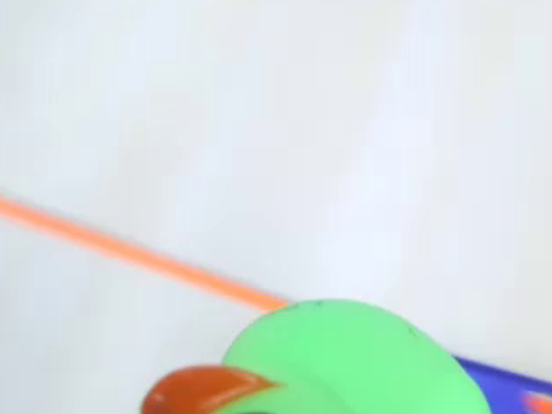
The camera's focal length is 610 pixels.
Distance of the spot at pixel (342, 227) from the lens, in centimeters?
Around 35.3cm
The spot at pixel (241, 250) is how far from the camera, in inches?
Around 13.5in
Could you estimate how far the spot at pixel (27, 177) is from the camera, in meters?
Around 0.358m
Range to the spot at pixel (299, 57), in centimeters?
Around 39.7cm
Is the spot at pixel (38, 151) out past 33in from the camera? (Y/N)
N
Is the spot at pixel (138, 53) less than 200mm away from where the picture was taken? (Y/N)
N
